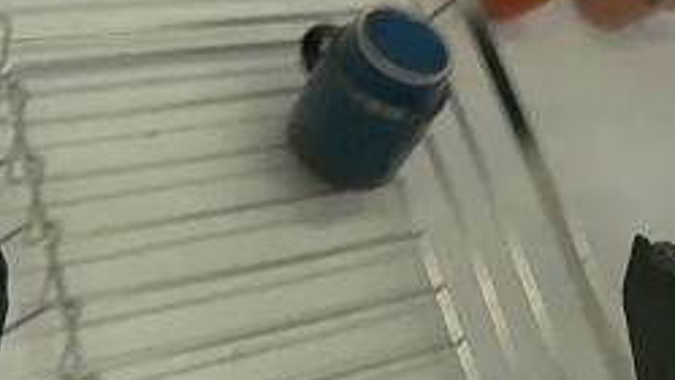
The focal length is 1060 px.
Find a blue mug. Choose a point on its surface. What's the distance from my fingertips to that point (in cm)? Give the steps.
Where the fingertips would meet: at (305, 316), depth ≈ 14.8 cm
Blue mug: at (375, 93), depth ≈ 49.0 cm
Ahead = object depth − fingertip depth = 49.0 − 14.8 = 34.2 cm
Right of the fingertips ≈ 1.3 cm
Down from the fingertips ≈ -4.6 cm
Distance = √(ahead² + right² + down²) = √(34.2² + 1.3² + (-4.6)²) = 34.5 cm
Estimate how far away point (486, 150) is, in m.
0.64
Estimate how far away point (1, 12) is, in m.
0.53
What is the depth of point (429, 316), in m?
0.57
